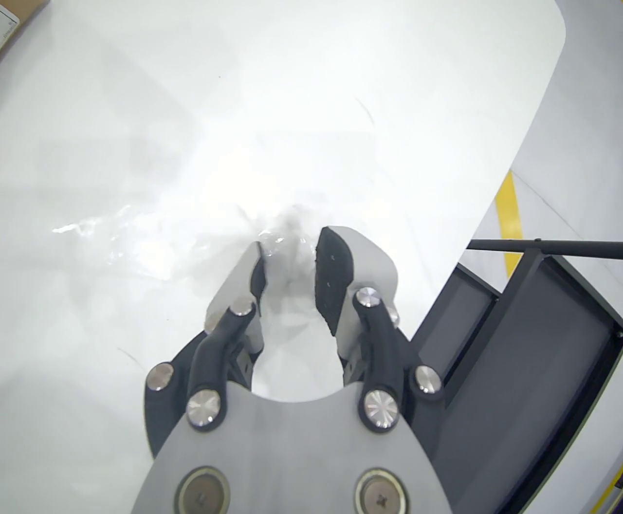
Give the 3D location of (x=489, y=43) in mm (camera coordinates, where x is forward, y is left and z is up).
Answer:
(131, -121, 131)

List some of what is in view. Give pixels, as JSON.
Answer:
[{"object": "crinkled clear film", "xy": [117, 232]}]

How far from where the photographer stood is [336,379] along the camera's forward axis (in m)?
0.141

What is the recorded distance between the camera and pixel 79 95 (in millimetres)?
111

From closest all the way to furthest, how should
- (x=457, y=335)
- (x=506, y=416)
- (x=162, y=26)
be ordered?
(x=162, y=26) → (x=506, y=416) → (x=457, y=335)

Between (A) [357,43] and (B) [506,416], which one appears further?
(B) [506,416]

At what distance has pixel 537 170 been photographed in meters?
0.868

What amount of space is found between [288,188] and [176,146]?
0.061 m

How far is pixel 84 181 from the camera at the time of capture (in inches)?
4.56

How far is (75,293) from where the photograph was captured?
4.77 inches

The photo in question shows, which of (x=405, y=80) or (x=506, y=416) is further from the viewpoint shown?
(x=506, y=416)

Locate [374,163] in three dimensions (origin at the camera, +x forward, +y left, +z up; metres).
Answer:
(0.131, -0.041, 0.048)

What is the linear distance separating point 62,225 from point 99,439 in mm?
132

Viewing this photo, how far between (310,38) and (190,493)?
183mm

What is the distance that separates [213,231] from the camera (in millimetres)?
125

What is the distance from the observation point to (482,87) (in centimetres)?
13.5

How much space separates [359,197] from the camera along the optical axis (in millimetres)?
132

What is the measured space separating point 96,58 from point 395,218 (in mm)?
183
